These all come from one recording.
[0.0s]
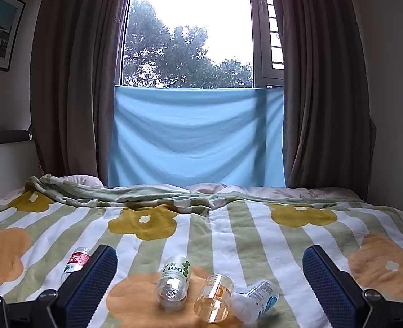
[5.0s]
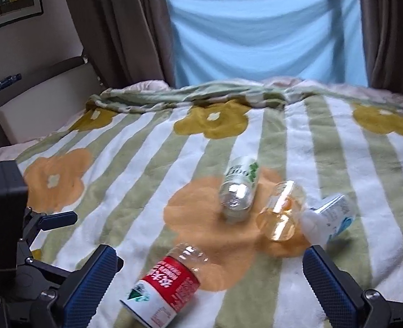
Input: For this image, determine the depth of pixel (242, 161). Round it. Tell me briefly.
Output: About 0.41 m from the camera.
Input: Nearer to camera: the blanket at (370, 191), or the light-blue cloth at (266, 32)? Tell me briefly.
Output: The blanket, by the look of it.
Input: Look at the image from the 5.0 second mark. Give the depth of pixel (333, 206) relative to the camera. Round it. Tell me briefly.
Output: Looks like 0.27 m.
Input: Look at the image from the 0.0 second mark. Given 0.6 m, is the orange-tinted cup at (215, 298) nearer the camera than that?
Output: yes
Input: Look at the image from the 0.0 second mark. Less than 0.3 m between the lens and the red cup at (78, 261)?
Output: no
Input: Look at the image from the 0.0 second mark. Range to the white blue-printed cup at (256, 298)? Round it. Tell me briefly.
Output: Somewhere near 0.31 m.
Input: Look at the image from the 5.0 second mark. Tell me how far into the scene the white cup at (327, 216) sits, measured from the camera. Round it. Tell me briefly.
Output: Depth: 0.26 m.
